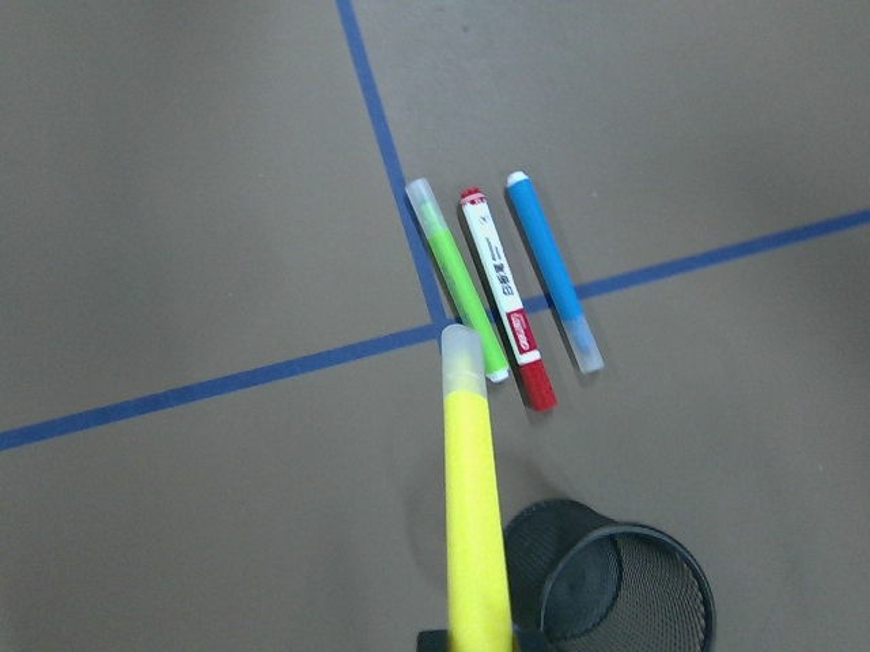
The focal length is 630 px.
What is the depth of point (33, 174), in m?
0.372
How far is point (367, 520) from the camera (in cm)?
37.8
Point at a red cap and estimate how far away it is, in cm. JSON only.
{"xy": [541, 397], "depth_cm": 39.0}
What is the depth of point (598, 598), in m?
0.385
